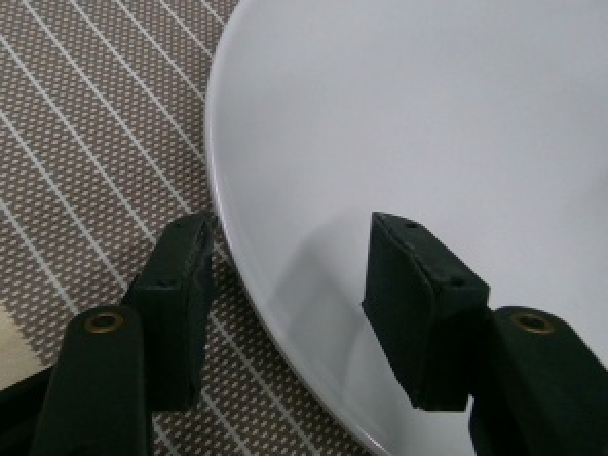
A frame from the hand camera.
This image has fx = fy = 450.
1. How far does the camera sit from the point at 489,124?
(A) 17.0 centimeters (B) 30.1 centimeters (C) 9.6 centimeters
(A)
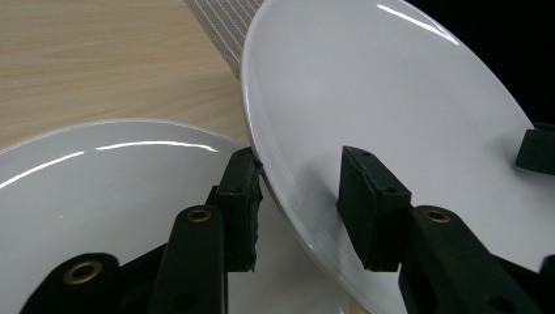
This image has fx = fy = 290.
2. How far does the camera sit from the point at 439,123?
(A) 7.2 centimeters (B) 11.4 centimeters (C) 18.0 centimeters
(C)
